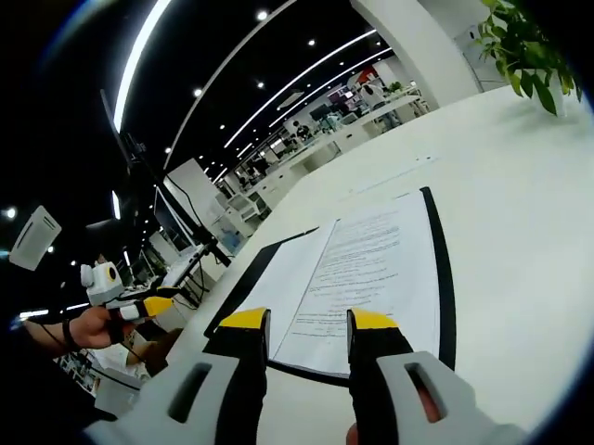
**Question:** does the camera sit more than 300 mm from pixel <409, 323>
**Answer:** no

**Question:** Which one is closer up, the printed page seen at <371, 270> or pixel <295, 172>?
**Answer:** the printed page seen at <371, 270>

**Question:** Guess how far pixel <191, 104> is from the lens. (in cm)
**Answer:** around 251.8 cm

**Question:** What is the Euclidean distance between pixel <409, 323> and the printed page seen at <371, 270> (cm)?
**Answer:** around 9.8 cm

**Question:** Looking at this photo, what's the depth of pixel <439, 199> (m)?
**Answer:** around 0.259 m

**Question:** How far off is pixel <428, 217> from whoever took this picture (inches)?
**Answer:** around 9.5 in

